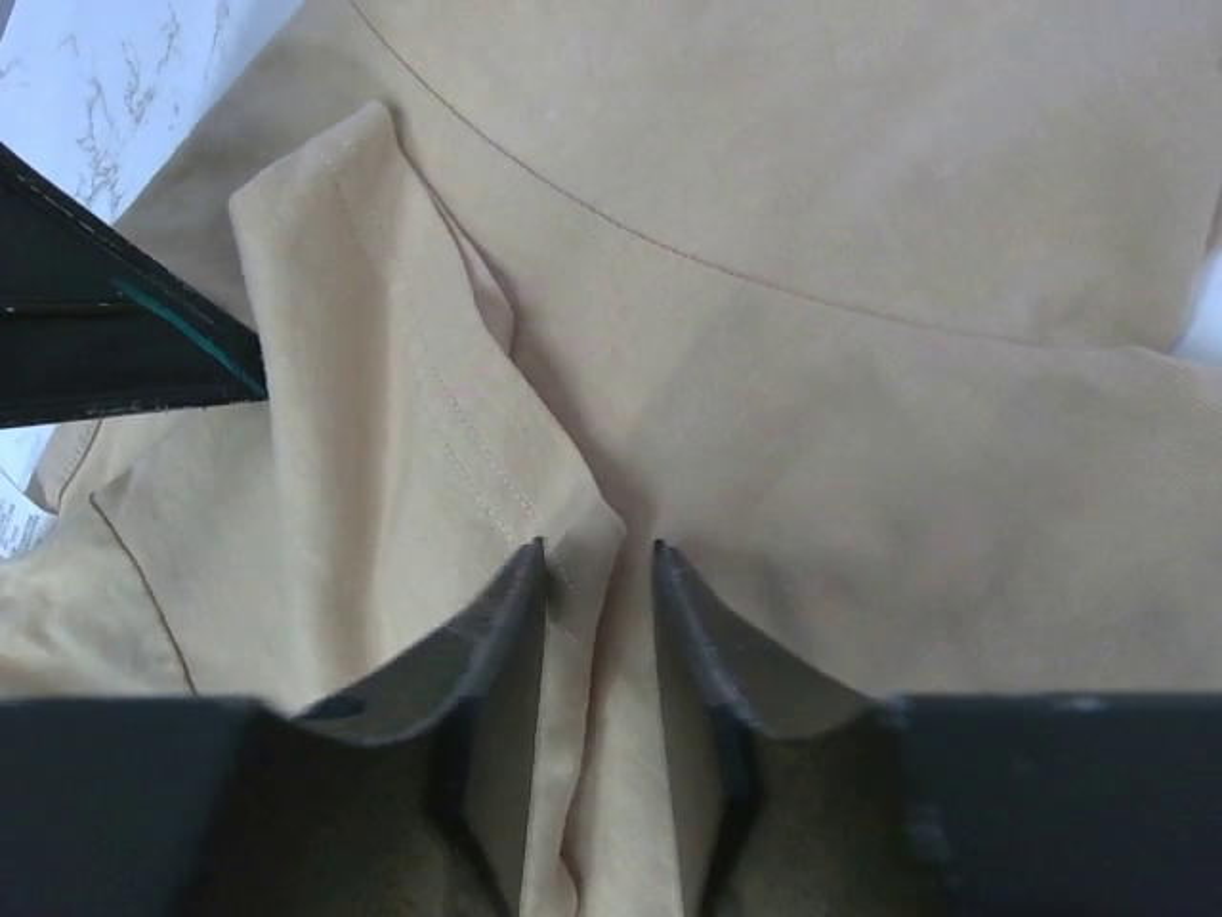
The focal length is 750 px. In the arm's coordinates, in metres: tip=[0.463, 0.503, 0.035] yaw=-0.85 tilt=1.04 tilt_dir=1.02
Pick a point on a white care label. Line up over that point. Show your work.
White care label: pixel (27, 524)
Where the gripper would land: (602, 564)
Error right in the picture: about -0.250 m
Error up in the picture: about 0.011 m
Picture right, in the arm's axes = (cos(yaw), sin(yaw)) = (cos(-0.85), sin(-0.85)) = (0.660, -0.751)
Picture up, in the arm's axes = (-sin(yaw), cos(yaw)) = (0.751, 0.660)
Move = error right * picture right + error up * picture up = -0.250 * (0.660, -0.751) + 0.011 * (0.751, 0.660) = (-0.157, 0.195) m
New position = tip + move = (0.463, 0.503) + (-0.157, 0.195) = (0.306, 0.698) m
Distance to move = sqrt((-0.157)^2 + 0.195^2) = 0.250 m
Lined up before moving (within 0.02 m)? 0.250 >= 0.02, so no
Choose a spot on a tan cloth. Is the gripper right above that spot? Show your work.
Tan cloth: pixel (795, 291)
Where the gripper would land: (602, 564)
Error right in the picture: about 0.038 m
Error up in the picture: about 0.053 m
Picture right, in the arm's axes = (cos(yaw), sin(yaw)) = (cos(-0.85), sin(-0.85)) = (0.660, -0.751)
Picture up, in the arm's axes = (-sin(yaw), cos(yaw)) = (0.751, 0.660)
Move = error right * picture right + error up * picture up = 0.038 * (0.660, -0.751) + 0.053 * (0.751, 0.660) = (0.065, 0.006) m
New position = tip + move = (0.463, 0.503) + (0.065, 0.006) = (0.528, 0.509) m
Distance to move = sqrt(0.065^2 + 0.006^2) = 0.065 m
Lined up (within 0.02 m)? 0.065 >= 0.02, so no
